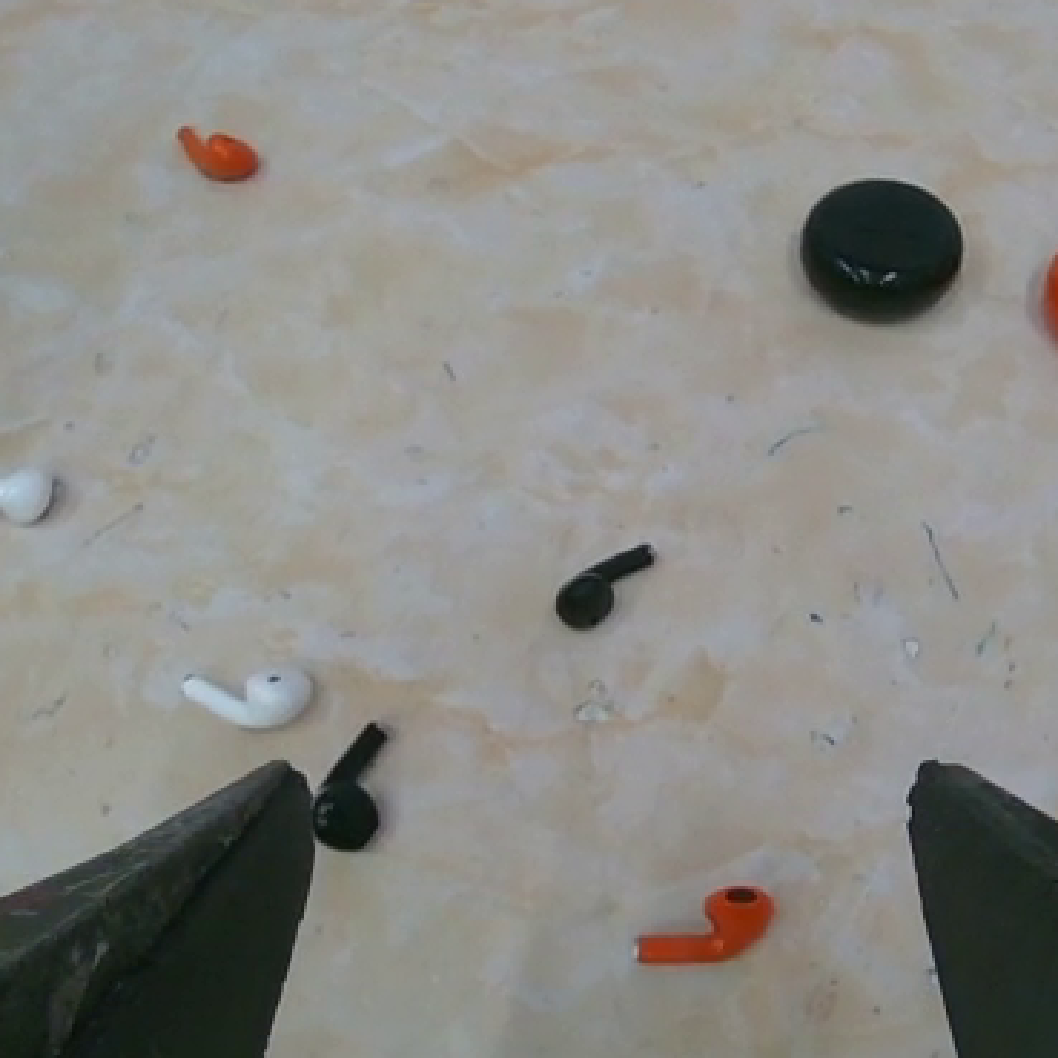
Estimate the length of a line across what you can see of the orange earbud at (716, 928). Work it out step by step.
True size ≈ 2.8 cm
Edge pixels: (663, 962), (770, 895)
Size in pixels = sqrt((770 - 663)^2 + (962 - 895)^2) = 126 px
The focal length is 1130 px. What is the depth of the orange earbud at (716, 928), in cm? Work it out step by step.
Distance from the camera = focal length * true size / size in pixels = 1130 * 2.8 / 126 = 25.1 cm
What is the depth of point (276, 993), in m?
0.133
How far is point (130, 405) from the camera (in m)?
0.329
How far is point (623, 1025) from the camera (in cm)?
24.7
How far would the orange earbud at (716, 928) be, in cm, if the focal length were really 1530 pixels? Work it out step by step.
Distance from the camera = focal length * true size / size in pixels = 1530 * 2.8 / 126 = 34.0 cm
